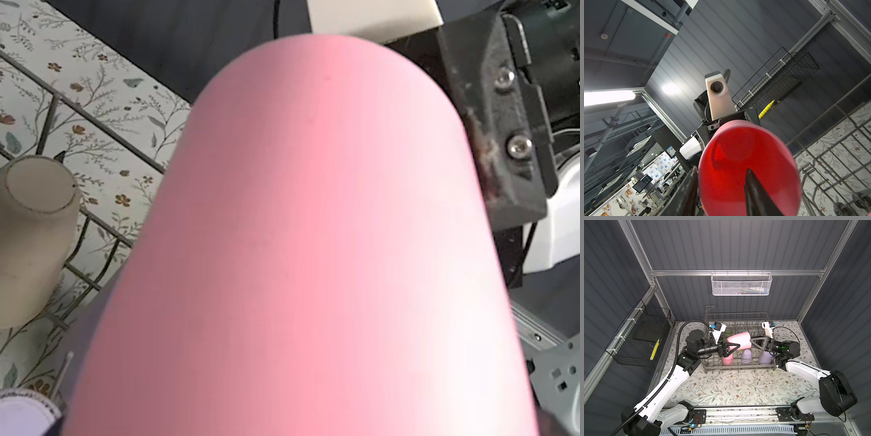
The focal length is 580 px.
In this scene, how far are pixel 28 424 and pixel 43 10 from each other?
2.078 ft

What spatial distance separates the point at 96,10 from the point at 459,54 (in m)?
0.770

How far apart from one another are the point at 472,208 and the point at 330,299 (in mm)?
37

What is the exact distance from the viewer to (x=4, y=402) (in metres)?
0.305

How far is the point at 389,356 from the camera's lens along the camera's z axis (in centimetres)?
7.5

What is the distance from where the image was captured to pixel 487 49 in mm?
182

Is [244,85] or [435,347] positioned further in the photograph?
[244,85]

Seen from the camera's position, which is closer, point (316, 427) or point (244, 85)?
point (316, 427)

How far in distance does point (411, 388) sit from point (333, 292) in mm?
14

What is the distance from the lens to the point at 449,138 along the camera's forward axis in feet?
0.370

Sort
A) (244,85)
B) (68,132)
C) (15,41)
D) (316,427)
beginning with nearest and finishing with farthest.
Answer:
(316,427) < (244,85) < (68,132) < (15,41)

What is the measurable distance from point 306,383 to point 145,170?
630 mm

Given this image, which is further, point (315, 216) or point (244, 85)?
point (244, 85)

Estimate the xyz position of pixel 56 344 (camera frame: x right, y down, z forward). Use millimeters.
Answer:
(-190, 92, 504)

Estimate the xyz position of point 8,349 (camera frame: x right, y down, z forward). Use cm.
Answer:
(-22.0, 9.1, 48.4)

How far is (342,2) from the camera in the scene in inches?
7.94

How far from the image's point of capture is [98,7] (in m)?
0.827

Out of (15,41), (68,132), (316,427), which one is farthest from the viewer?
(15,41)

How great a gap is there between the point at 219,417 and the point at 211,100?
0.207 feet

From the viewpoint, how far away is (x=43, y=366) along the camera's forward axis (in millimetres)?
489

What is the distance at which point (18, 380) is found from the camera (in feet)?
1.552

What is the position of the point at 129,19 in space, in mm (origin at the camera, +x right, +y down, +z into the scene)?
(-232, -269, 819)

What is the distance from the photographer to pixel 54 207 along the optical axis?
1.296 ft
